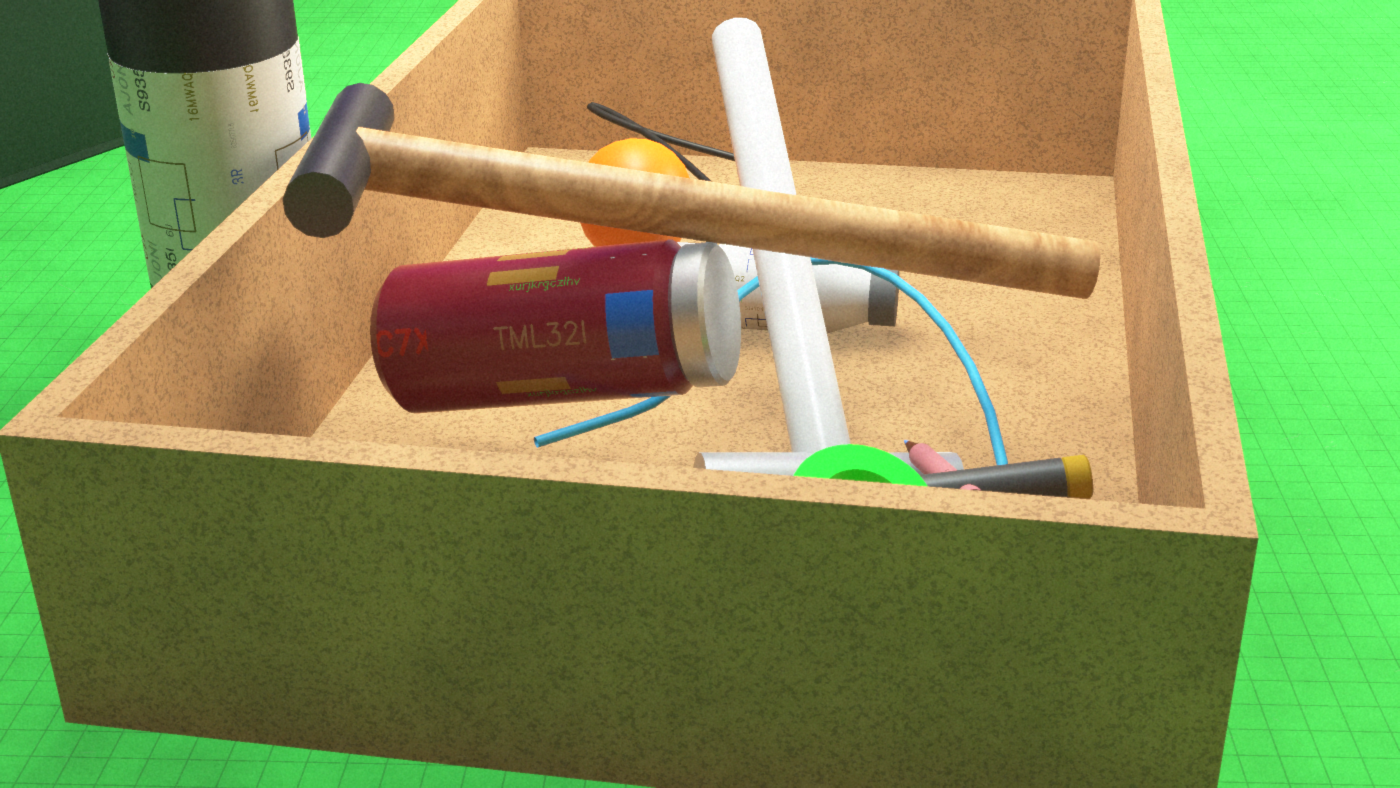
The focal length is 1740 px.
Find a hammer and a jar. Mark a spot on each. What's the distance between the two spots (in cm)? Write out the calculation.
Hammer: pixel (659, 205), depth ≈ 70.7 cm
Jar: pixel (557, 326), depth ≈ 71.0 cm
Offset in the image plane ≈ 6.4 cm
Depth offset = 71.0 − 70.7 = 0.3 cm
Distance = √(offset in the image plane² + depth offset²) = √(6.4² + 0.3²) = 6.4 cm
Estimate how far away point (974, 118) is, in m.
1.068
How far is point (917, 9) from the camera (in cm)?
104.2
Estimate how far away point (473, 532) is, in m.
0.555
